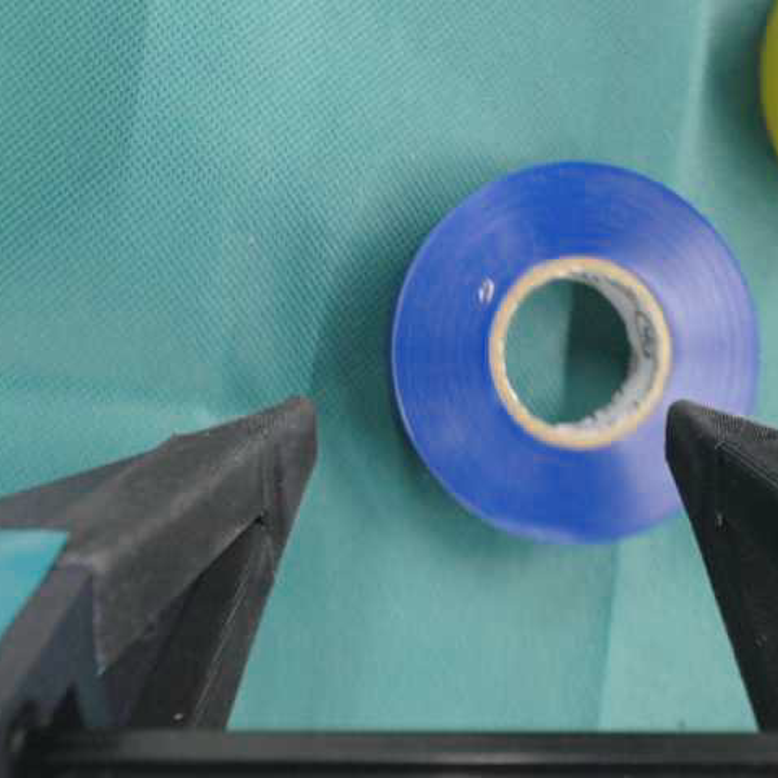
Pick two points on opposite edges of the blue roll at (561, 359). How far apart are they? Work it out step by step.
Physical size ≈ 7.4 cm
Endpoints: (457, 499), (682, 199)
Apparent size = sqrt((682 - 457)^2 + (499 - 199)^2) = 375 px
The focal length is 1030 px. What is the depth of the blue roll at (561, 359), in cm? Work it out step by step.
Depth = focal length * physical size / apparent size = 1030 * 7.4 / 375 = 20.3 cm
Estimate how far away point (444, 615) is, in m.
0.21
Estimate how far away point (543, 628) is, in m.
0.22
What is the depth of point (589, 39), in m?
0.22
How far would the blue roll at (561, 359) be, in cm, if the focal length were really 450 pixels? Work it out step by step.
Depth = focal length * physical size / apparent size = 450 * 7.4 / 375 = 8.9 cm
